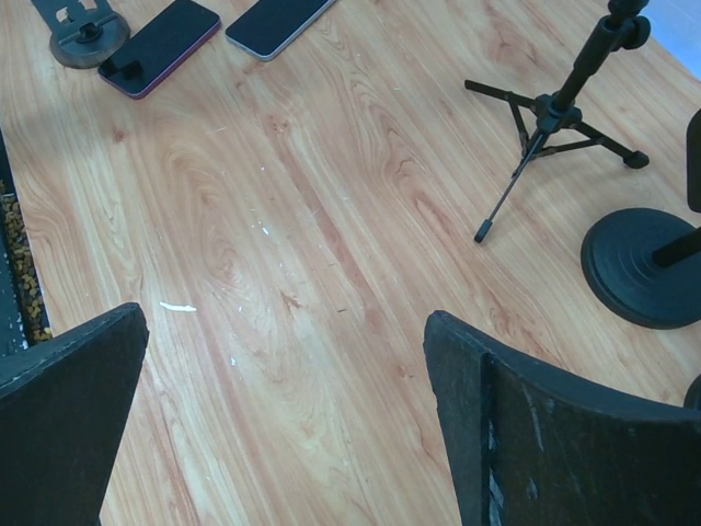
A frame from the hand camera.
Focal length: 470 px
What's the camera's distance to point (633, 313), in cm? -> roughly 41.8 cm
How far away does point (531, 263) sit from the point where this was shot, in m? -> roughly 0.444 m
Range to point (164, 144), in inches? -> roughly 18.6 in
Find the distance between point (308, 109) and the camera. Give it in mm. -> roughly 501 mm
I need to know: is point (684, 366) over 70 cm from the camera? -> no
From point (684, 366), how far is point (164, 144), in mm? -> roughly 515 mm
